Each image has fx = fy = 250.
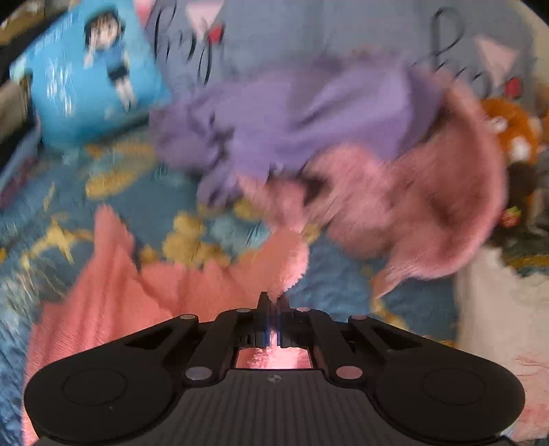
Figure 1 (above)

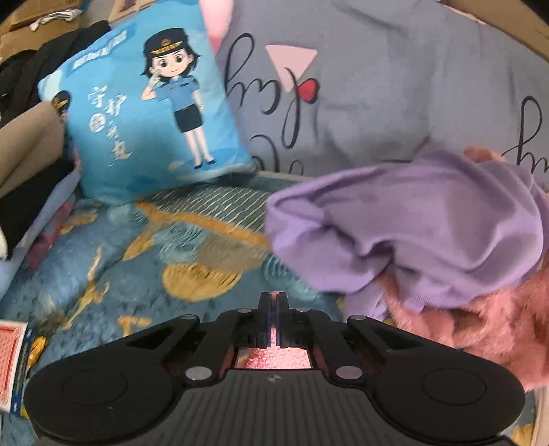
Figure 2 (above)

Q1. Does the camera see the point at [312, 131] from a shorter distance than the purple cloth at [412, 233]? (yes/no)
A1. no

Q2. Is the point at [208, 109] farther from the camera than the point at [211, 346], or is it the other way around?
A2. the point at [208, 109]

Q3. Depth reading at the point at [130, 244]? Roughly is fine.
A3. 39 cm

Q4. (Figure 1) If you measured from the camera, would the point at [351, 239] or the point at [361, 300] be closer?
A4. the point at [361, 300]

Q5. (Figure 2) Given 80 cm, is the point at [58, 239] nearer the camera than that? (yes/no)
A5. yes

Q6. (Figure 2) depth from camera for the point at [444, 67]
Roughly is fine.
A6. 29 cm

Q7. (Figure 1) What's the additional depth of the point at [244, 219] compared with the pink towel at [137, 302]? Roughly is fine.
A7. 8 cm

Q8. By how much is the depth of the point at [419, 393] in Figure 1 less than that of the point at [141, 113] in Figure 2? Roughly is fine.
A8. 30 cm

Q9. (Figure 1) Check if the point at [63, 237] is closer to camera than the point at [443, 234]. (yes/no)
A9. no

